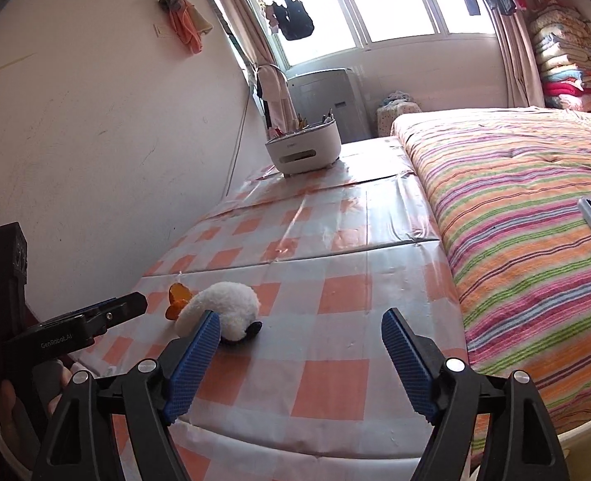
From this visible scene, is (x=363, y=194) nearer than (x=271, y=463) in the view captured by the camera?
No

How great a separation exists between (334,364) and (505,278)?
0.20m

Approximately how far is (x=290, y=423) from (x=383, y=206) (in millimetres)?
342

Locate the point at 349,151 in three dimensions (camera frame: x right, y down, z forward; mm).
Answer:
(170, -286, 774)

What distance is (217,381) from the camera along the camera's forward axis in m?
0.21

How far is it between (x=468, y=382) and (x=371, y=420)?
0.12m

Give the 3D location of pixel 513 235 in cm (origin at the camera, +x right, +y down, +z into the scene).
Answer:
(26.2, -0.9, 22.3)

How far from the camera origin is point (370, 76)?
2.01 m

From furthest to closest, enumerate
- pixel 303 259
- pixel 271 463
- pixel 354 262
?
pixel 303 259, pixel 354 262, pixel 271 463

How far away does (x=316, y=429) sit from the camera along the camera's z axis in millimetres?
148

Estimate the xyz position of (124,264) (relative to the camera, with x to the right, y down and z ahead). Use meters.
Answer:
(-0.504, 0.065, 0.628)

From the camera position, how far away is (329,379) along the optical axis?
0.605ft

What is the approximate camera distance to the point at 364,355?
19.3cm

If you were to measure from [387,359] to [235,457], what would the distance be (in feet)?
0.48

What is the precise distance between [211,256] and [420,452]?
439mm

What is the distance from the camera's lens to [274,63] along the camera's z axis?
1.38 metres

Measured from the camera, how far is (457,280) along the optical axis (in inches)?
10.28

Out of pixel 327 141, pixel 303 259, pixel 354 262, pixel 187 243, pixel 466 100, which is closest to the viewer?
pixel 354 262

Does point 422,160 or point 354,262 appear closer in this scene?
point 354,262

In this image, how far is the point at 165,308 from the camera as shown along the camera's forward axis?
36.1 cm

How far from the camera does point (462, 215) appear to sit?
0.32 metres

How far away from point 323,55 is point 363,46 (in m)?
0.41

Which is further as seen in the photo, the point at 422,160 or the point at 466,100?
the point at 466,100
